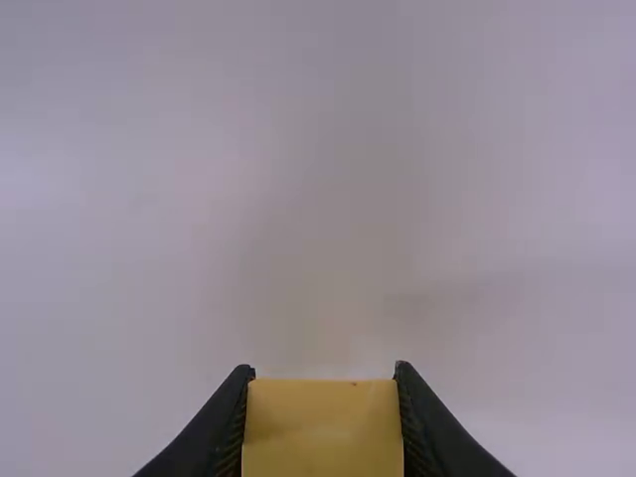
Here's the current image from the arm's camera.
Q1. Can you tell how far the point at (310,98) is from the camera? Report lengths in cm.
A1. The point at (310,98) has a depth from the camera of 11.1 cm.

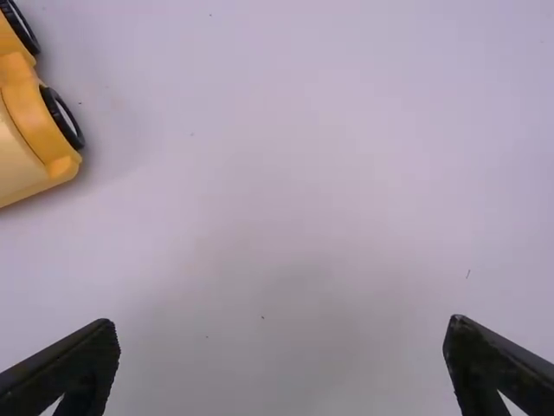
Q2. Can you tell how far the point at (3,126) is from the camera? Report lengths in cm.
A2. The point at (3,126) has a depth from the camera of 11.9 cm.

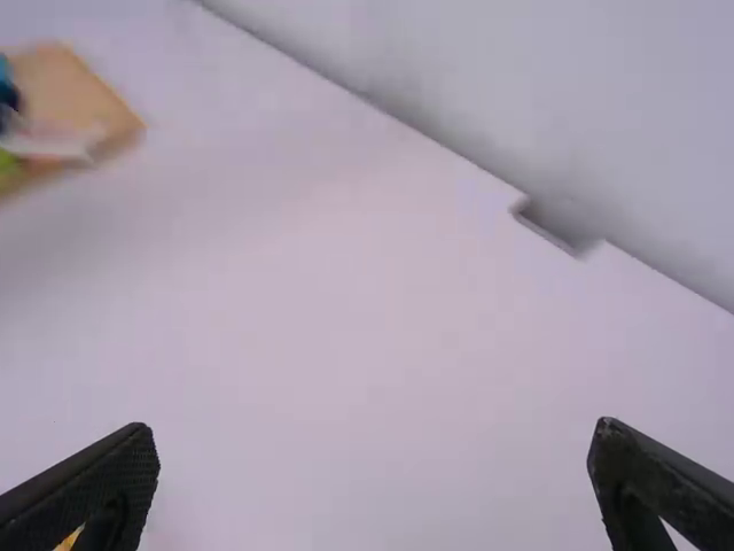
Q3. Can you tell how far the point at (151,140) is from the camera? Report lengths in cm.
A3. The point at (151,140) has a depth from the camera of 40.1 cm.

